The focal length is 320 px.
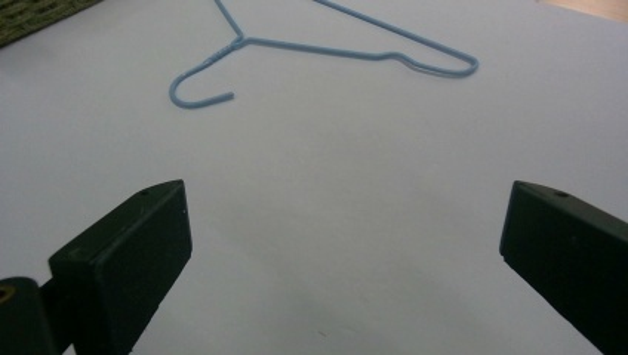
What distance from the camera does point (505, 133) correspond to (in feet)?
0.79

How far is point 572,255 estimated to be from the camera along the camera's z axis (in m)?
0.07

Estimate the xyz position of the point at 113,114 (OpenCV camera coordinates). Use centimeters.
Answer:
(-16.9, -5.3, 27.0)

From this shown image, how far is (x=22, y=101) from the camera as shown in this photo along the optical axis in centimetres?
28.2

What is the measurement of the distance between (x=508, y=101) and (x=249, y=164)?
21.3 centimetres

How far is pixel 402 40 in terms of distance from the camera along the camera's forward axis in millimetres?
310

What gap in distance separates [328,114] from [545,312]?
19.0cm

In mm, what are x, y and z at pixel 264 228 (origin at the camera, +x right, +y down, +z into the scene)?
(-32, 33, 208)

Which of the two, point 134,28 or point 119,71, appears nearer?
point 119,71

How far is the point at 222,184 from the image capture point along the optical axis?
22.8cm

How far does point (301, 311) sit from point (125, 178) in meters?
0.16

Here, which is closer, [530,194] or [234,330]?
[530,194]

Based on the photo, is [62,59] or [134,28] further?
[134,28]

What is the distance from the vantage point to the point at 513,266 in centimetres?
8.9

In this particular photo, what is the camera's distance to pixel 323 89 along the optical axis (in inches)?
10.89

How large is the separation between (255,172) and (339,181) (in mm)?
61

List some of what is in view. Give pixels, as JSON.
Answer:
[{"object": "hanger", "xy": [326, 48]}]

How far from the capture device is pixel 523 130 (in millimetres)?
243
